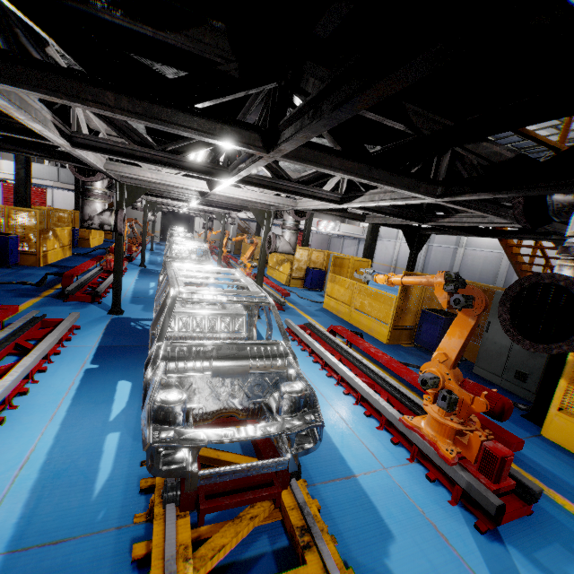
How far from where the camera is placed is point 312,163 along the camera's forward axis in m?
2.62

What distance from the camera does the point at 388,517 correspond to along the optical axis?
304 cm

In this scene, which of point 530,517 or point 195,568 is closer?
point 195,568

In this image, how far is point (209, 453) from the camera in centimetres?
330

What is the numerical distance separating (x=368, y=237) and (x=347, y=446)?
11796mm

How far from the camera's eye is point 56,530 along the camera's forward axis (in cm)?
245

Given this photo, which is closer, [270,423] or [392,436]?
[270,423]

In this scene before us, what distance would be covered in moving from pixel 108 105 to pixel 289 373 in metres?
3.06

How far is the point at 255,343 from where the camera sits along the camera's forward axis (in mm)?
3672

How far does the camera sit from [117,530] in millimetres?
2520

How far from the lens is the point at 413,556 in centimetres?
269

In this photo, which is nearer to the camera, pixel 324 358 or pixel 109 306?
pixel 324 358

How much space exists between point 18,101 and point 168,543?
3.75 metres

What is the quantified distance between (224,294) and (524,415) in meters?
6.17

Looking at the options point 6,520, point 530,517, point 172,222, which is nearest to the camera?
point 6,520

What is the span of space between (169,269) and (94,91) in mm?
3468

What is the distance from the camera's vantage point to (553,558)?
2.88 meters

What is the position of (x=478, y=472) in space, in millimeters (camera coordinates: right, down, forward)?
(2234, 2160, 3348)

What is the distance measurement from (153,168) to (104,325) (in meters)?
3.89

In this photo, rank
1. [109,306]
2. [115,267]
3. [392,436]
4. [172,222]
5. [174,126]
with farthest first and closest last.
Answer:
[172,222] > [109,306] > [115,267] > [392,436] > [174,126]

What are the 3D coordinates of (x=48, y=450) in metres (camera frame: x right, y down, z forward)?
(-2.67, 1.83, 3.21)

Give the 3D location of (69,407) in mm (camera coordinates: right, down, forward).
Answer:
(-2982, 1654, 3936)

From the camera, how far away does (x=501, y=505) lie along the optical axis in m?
2.96
